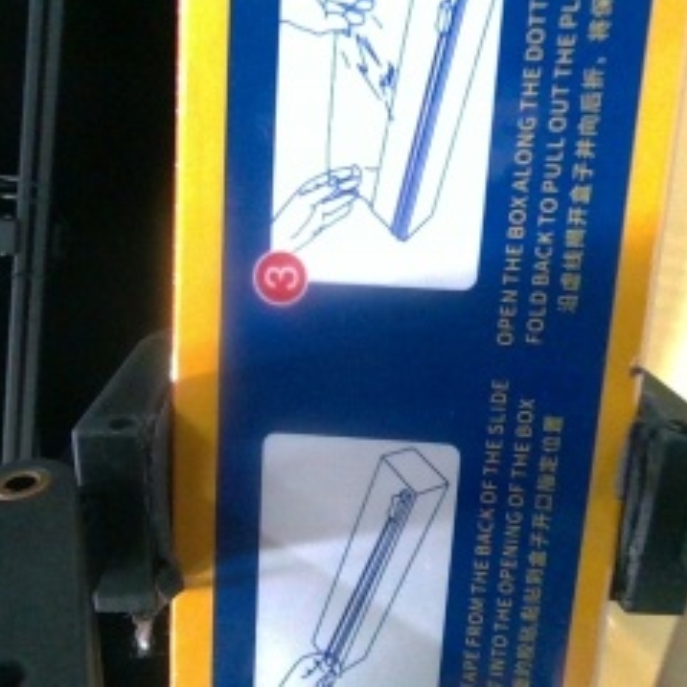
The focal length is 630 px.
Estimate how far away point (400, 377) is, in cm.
8.0
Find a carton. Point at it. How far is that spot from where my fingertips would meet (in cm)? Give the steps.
Where the fingertips would meet: at (356, 378), depth ≈ 11.2 cm
Carton: at (418, 343), depth ≈ 7.9 cm
Forward = object depth − fingertip depth = 7.9 − 11.2 = -3.3 cm
Right of the fingertips ≈ 0.5 cm
Down from the fingertips ≈ -0.6 cm
Straight-line distance = √(forward² + right² + down²) = √((-3.3)² + 0.5² + (-0.6)²) = 3.4 cm
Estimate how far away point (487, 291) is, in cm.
7.7
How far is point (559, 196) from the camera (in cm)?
7.3
